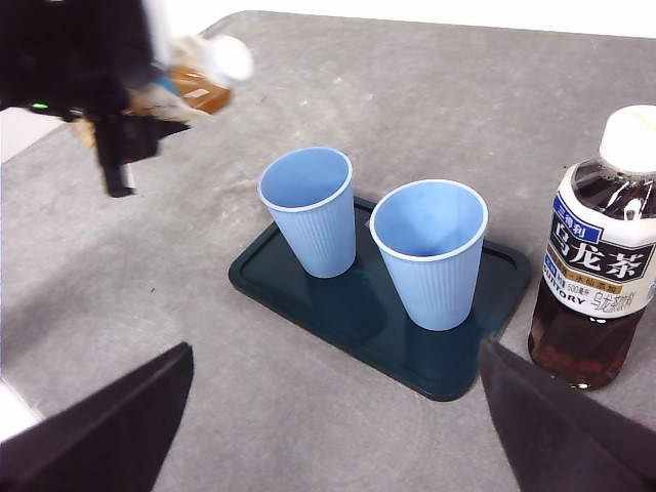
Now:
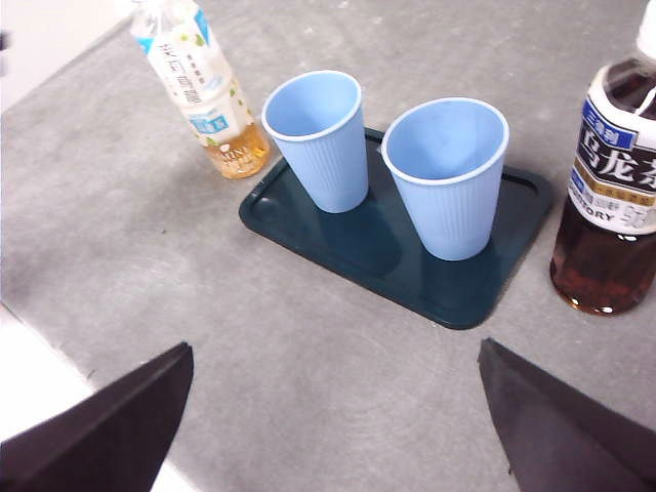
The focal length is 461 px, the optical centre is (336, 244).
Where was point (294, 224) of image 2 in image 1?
[282, 288]
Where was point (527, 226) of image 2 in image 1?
[506, 299]
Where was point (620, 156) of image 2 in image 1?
[588, 248]
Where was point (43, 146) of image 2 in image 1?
[38, 198]
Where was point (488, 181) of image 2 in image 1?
[469, 260]
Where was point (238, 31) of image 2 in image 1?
[237, 99]
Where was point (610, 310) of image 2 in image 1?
[585, 386]
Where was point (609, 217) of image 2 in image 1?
[580, 301]
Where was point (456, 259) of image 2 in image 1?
[439, 330]
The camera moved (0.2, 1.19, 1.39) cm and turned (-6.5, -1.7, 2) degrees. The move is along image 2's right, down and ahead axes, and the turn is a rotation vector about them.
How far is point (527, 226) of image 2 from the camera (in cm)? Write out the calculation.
Same point in image 1: (506, 299)
Lens distortion: small
Corrected for the turn = (506, 299) rotated by (6.5, 1.7, -2) degrees = (522, 241)
Shift in y = 241 − 226 = 15 px
Pixels from centre = 241 − 244 = -3 px
Depth = (focal length × move down − pixels from centre × move ahead) ÷ shift = (461 × 1.19 − (-3) × 1.39) ÷ 15 = (548.59 − (-4.17)) ÷ 15 = 552.76 ÷ 15 = 36.9 cm
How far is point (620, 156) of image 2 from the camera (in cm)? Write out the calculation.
Same point in image 1: (588, 248)
Lens distortion: small
Corrected for the turn = (588, 248) rotated by (6.5, 1.7, -2) degrees = (607, 186)
Shift in y = 186 − 156 = 30 px
Pixels from centre = 186 − 244 = -58 px
Depth = (focal length × move down − pixels from centre × move ahead) ÷ shift = (461 × 1.19 − (-58) × 1.39) ÷ 30 = (548.59 − (-80.62)) ÷ 30 = 629.21 ÷ 30 = 21.0 cm
